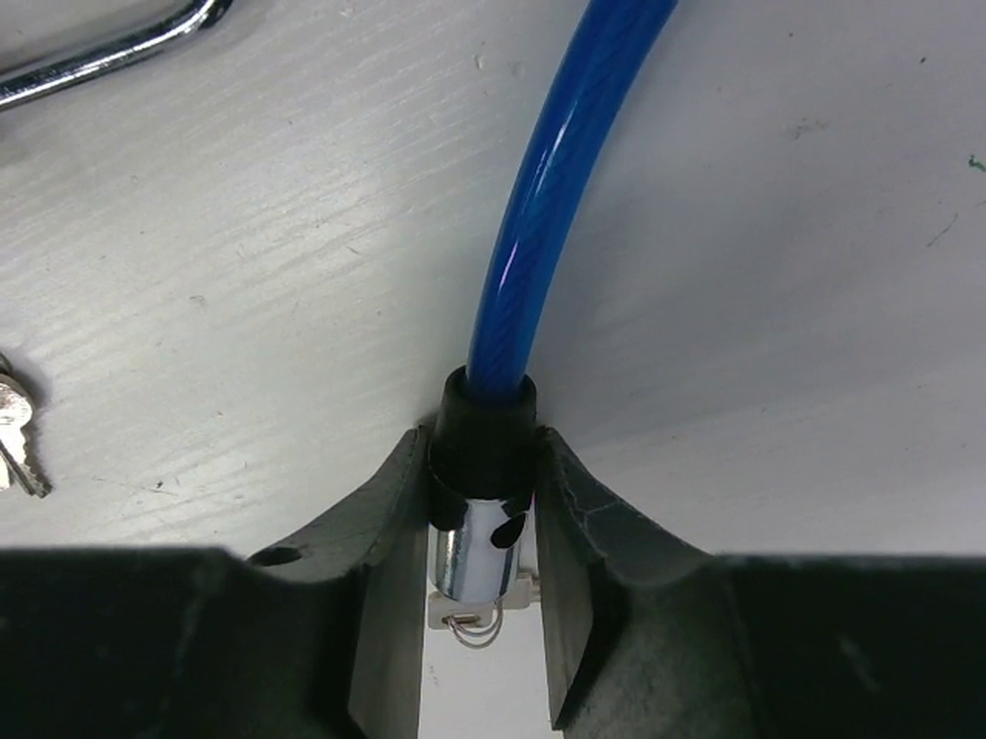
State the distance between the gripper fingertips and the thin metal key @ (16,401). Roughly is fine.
112 millimetres

